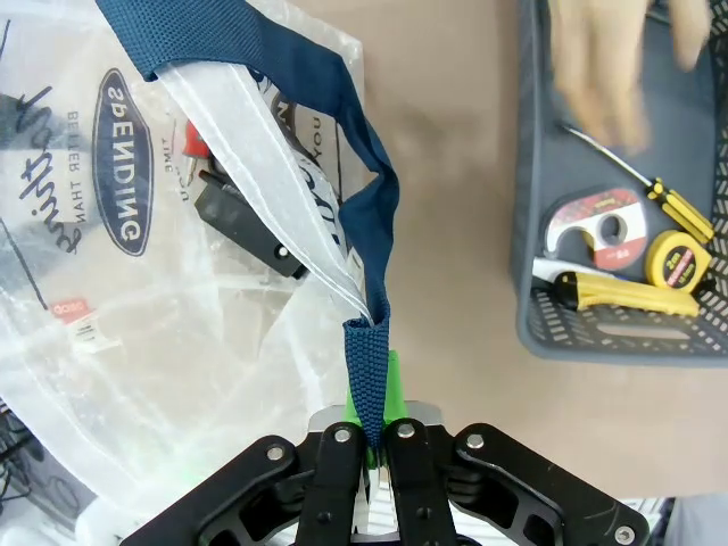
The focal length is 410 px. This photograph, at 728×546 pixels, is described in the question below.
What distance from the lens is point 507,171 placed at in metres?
0.33

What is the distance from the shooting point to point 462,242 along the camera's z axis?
35.0cm

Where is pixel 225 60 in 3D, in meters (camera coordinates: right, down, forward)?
(-0.034, -0.054, 0.085)

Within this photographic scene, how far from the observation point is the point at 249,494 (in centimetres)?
8.3

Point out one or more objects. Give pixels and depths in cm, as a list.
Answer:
- screwdriver [667,205]: 29.1 cm
- tape roll [590,228]: 30.7 cm
- tape measure [671,259]: 30.2 cm
- yellow knife [621,297]: 30.0 cm

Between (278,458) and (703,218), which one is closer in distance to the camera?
(278,458)

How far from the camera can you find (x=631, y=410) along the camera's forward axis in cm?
35.5

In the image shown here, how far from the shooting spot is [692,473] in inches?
14.05

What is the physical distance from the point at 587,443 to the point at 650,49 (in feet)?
1.35

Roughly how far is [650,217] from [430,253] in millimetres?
214

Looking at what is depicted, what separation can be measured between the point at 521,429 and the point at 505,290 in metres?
0.15

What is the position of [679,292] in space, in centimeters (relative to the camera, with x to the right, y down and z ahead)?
(29.3, 1.0, 29.9)

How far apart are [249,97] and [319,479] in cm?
9.2

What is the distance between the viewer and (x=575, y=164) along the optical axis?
12.51 inches

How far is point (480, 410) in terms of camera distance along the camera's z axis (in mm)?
381

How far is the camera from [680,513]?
0.37 metres

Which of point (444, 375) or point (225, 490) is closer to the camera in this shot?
point (225, 490)
